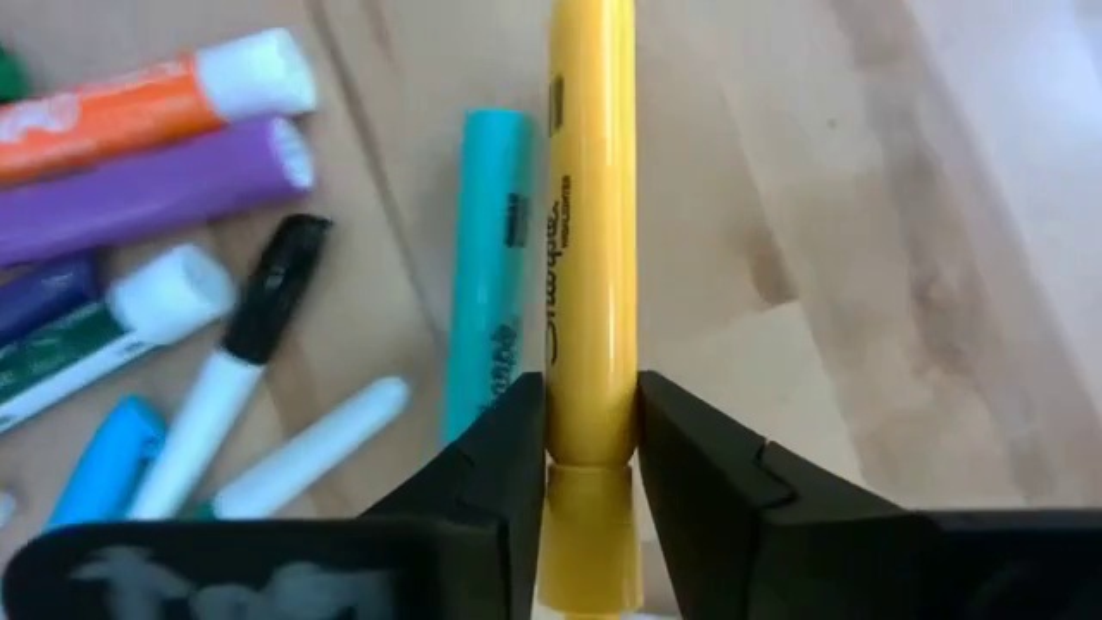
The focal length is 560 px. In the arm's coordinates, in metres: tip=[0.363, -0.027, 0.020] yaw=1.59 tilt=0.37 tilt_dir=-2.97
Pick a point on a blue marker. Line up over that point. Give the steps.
Blue marker: at (128, 440)
Spot straight below the gripper: (601, 401)
Error right in the image: about -0.112 m
Error up in the image: about -0.014 m
Image right, in the arm's axes = (cos(yaw), sin(yaw)) = (cos(1.59), sin(1.59)) = (-0.019, 1.000)
Image up, in the arm's axes = (-sin(yaw), cos(yaw)) = (-1.000, -0.019)
Move = error right * image right + error up * image up = -0.112 * (-0.019, 1.000) + (-0.014) * (-1.000, -0.019) = (0.016, -0.112) m
Target = tip + move = (0.363, -0.027) + (0.016, -0.112) = (0.379, -0.139) m
Length of the move = sqrt(0.016^2 + (-0.112)^2) = 0.113 m
Lined up to begin with (within 0.02 m)? 0.113 >= 0.02, so no
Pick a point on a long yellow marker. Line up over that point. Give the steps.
Long yellow marker: at (591, 584)
Spot straight below the gripper: (601, 401)
Error right in the image: about -0.003 m
Error up in the image: about -0.028 m
Image right, in the arm's axes = (cos(yaw), sin(yaw)) = (cos(1.59), sin(1.59)) = (-0.019, 1.000)
Image up, in the arm's axes = (-sin(yaw), cos(yaw)) = (-1.000, -0.019)
Move = error right * image right + error up * image up = -0.003 * (-0.019, 1.000) + (-0.028) * (-1.000, -0.019) = (0.028, -0.002) m
Target = tip + move = (0.363, -0.027) + (0.028, -0.002) = (0.391, -0.029) m
Length of the move = sqrt(0.028^2 + (-0.002)^2) = 0.028 m
Lined up to begin with (within 0.02 m)? 0.028 >= 0.02, so no
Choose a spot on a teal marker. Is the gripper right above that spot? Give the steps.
Teal marker: at (500, 130)
Spot straight below the gripper: (601, 401)
Error right in the image: about -0.022 m
Error up in the image: about 0.055 m
Image right, in the arm's axes = (cos(yaw), sin(yaw)) = (cos(1.59), sin(1.59)) = (-0.019, 1.000)
Image up, in the arm's axes = (-sin(yaw), cos(yaw)) = (-1.000, -0.019)
Move = error right * image right + error up * image up = -0.022 * (-0.019, 1.000) + 0.055 * (-1.000, -0.019) = (-0.055, -0.023) m
Target = tip + move = (0.363, -0.027) + (-0.055, -0.023) = (0.308, -0.050) m
Length of the move = sqrt((-0.055)^2 + (-0.023)^2) = 0.060 m
Lined up (within 0.02 m)? 0.060 >= 0.02, so no
